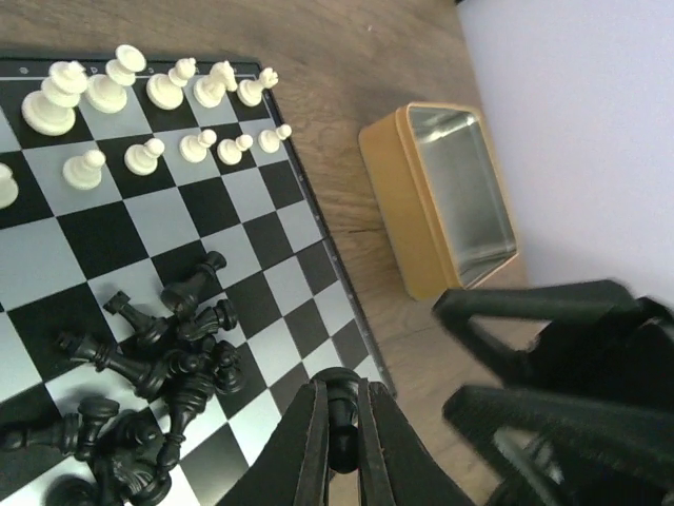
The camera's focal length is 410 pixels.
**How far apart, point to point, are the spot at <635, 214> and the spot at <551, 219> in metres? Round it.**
Measured point to point, the spot at <635, 214> and the spot at <551, 219> are 0.12 metres apart.

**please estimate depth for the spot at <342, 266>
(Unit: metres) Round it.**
The distance from the camera to the spot at <342, 266> is 0.32 metres.

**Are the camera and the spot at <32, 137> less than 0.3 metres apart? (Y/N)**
Y.

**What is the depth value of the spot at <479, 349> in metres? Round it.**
The photo places the spot at <479, 349> at a depth of 0.18 metres.

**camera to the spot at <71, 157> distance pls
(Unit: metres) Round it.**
The distance between the lens and the spot at <71, 157> is 0.19 metres.

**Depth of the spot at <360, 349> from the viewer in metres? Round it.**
The distance from the camera to the spot at <360, 349> is 0.31 metres.

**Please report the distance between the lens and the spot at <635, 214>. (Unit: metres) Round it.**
From where the picture was taken, the spot at <635, 214> is about 0.62 metres away.

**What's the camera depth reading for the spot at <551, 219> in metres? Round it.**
Seen from the camera, the spot at <551, 219> lies at a depth of 0.69 metres.

